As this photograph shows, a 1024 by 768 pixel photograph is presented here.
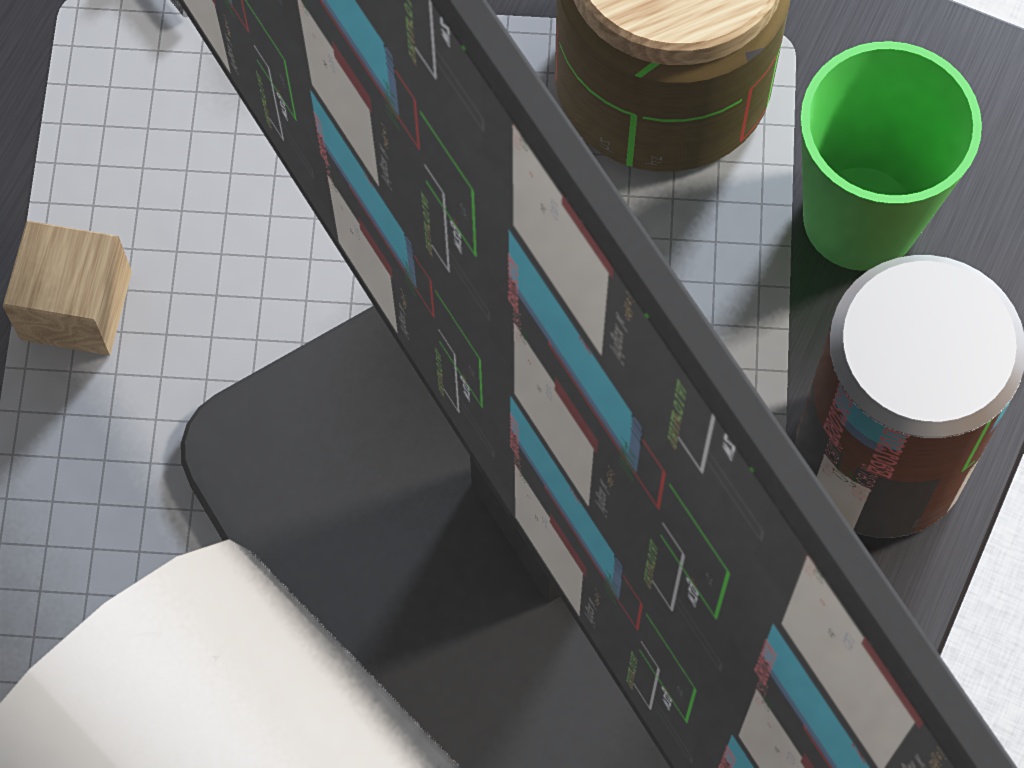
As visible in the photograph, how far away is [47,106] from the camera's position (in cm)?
98.6

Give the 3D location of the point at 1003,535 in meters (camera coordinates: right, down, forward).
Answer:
(0.348, 0.107, 1.729)

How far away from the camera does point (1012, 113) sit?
0.984 meters

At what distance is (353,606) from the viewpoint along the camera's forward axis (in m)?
0.902

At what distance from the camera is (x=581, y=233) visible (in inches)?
20.98

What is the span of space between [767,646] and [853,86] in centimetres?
39.0

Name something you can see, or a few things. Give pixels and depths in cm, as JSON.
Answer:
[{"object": "can", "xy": [909, 391], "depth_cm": 81.2}]

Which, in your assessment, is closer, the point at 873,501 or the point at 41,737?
the point at 41,737

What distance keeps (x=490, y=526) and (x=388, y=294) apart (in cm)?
14.1

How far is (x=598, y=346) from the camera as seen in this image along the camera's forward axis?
0.573m

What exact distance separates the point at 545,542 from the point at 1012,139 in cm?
31.5

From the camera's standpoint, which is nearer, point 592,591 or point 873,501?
point 592,591

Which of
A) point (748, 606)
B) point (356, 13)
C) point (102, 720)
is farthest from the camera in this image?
point (356, 13)

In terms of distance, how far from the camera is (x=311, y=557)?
2.981 feet

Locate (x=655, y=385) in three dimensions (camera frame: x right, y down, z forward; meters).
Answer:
(0.032, 0.000, 0.543)

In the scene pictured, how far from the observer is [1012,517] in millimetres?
1734

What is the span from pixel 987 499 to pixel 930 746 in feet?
1.460

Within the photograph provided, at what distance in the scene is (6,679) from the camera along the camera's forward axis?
2.962 ft
